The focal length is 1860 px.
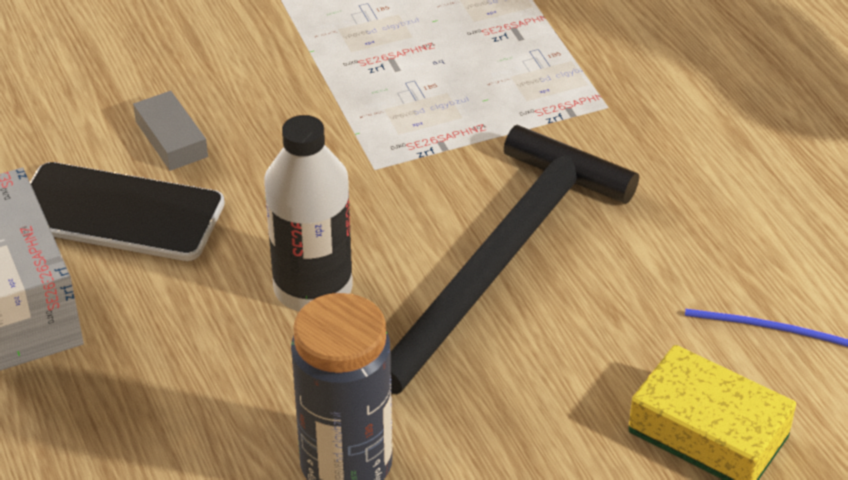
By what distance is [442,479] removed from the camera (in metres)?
1.291

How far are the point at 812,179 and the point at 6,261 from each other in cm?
63.9

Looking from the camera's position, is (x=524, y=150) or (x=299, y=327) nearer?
(x=299, y=327)

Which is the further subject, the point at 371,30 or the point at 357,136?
the point at 371,30

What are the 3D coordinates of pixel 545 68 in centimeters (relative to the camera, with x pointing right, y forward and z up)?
(10.5, 160.5, 14.8)

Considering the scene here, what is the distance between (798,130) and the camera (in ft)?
5.078

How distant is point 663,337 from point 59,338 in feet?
1.461

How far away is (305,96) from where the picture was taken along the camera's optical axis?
1.580 meters

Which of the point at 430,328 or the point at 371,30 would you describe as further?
the point at 371,30

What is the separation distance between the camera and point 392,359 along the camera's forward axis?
4.380ft

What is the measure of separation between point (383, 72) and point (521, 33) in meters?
0.132

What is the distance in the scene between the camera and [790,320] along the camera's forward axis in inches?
54.96

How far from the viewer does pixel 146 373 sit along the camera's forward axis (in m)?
1.360

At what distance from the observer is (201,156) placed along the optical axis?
1.522 metres

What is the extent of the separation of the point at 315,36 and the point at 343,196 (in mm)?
333

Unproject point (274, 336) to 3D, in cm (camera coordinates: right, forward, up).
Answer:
(-11.1, 138.5, -7.2)

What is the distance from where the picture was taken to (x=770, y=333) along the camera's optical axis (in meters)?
1.387

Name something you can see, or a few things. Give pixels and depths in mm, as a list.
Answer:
- sponge (711, 416): 1281 mm
- bottle (308, 216): 1331 mm
